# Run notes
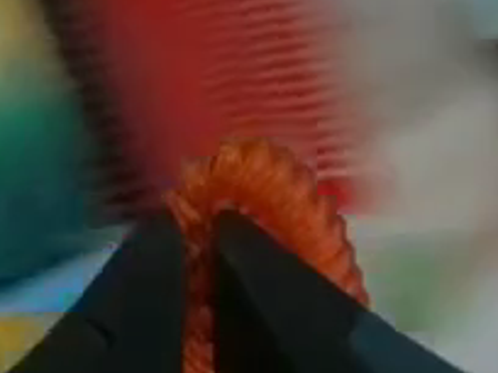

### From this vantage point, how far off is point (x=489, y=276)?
About 51.8 centimetres.

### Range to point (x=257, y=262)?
About 8.8 centimetres.

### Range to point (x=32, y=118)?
About 22.0 centimetres.

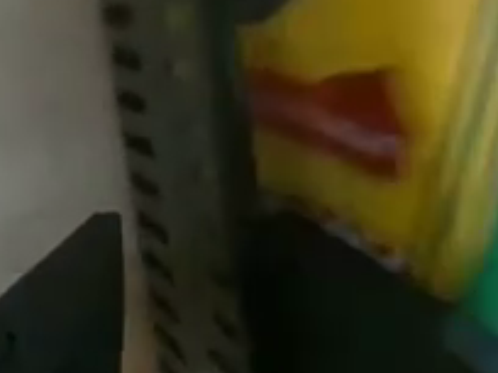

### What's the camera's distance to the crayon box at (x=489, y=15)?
About 8.1 centimetres.

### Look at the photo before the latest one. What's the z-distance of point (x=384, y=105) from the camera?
About 48.2 centimetres.

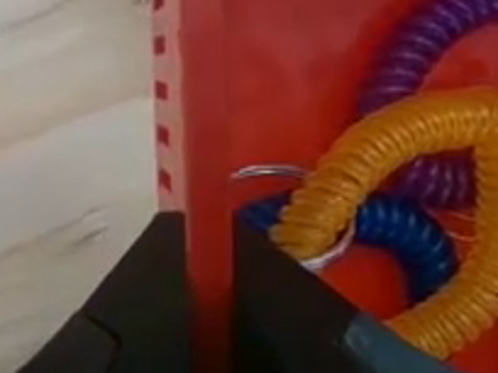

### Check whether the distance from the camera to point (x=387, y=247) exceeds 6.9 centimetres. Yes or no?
Yes.

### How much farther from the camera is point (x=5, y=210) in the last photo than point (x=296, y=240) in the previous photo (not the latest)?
26.6 centimetres.

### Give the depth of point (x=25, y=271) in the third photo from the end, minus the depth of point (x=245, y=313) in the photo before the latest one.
10.9 centimetres.

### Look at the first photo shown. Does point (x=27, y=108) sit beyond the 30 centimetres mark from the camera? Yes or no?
No.

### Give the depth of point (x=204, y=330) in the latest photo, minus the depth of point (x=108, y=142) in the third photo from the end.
-20.3 centimetres.

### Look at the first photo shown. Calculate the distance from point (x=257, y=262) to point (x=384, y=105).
About 40.5 centimetres.

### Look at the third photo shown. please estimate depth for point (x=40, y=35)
About 36.8 centimetres.

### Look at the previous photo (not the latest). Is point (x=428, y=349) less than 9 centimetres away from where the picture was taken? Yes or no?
Yes.

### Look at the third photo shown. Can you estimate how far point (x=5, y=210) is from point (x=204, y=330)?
About 29.8 centimetres.

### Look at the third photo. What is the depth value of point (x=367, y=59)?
About 15.2 centimetres.

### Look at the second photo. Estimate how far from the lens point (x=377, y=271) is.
About 8.6 centimetres.

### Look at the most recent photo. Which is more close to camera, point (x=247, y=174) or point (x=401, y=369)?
Point (x=401, y=369).

